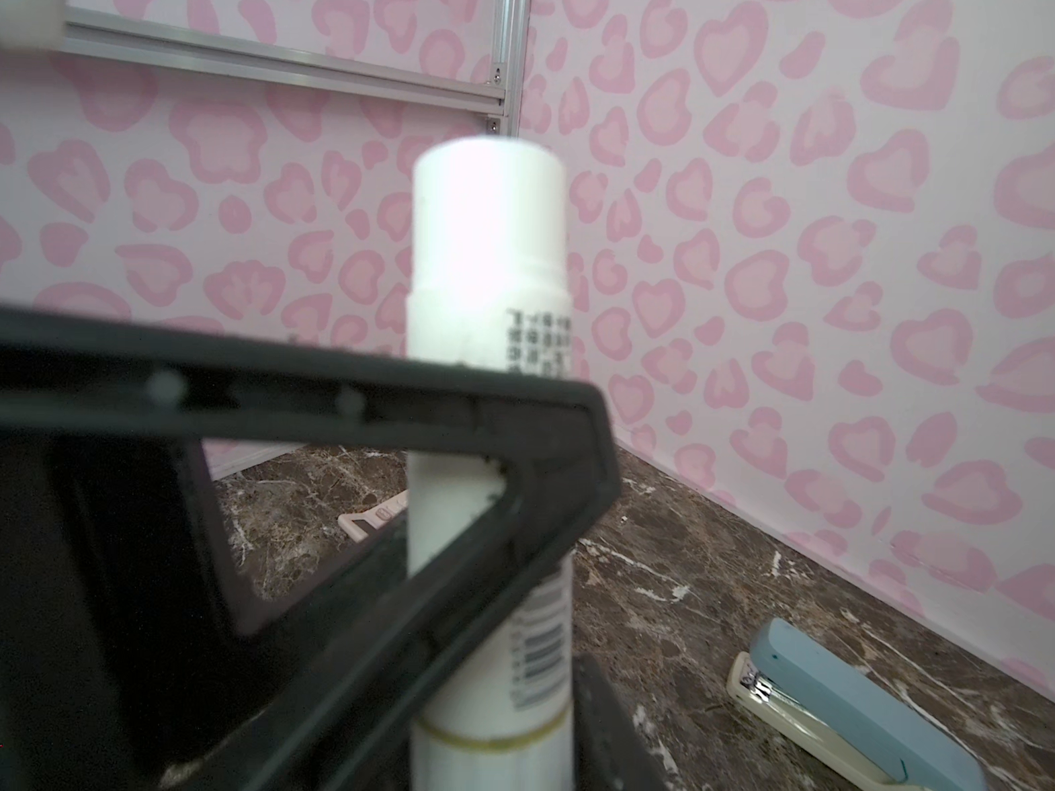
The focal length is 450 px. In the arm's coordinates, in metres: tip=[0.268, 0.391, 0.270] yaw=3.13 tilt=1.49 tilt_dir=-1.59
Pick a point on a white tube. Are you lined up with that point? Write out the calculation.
White tube: pixel (488, 228)
Where the gripper would land if it went straight down: (495, 647)
Offset right in the image ≈ -0.007 m
Offset up in the image ≈ 0.006 m
Image right, in the arm's axes = (cos(yaw), sin(yaw)) = (cos(3.13), sin(3.13)) = (-1.000, 0.012)
Image up, in the arm's axes = (-sin(yaw), cos(yaw)) = (-0.012, -1.000)
Move = offset right * image right + offset up * image up = -0.007 * (-1.000, 0.012) + 0.006 * (-0.012, -1.000) = (0.007, -0.006) m
Target = tip + move = (0.268, 0.391) + (0.007, -0.006) = (0.275, 0.385) m
Length of the move = sqrt(0.007^2 + (-0.006)^2) = 0.009 m
Lined up (within 0.02 m)? 0.009 < 0.02, so yes
